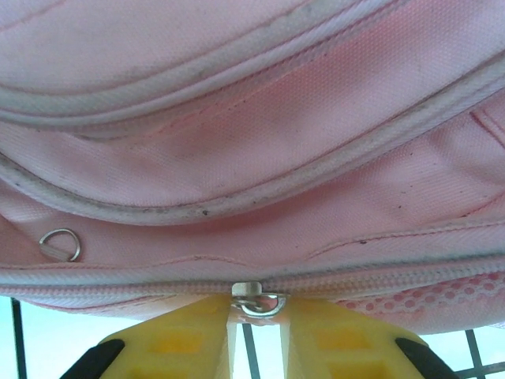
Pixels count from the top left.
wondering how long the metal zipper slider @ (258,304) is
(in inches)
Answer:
In the real world, the longest dimension of the metal zipper slider @ (258,304) is about 0.6 in.
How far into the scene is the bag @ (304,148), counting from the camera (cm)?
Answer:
Seen from the camera, the bag @ (304,148) lies at a depth of 7.6 cm.
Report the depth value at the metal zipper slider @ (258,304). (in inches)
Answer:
In camera coordinates, the metal zipper slider @ (258,304) has a depth of 3.3 in.
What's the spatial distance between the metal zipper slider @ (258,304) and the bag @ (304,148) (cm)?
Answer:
Going straight from the metal zipper slider @ (258,304) to the bag @ (304,148) covers 4.3 cm.
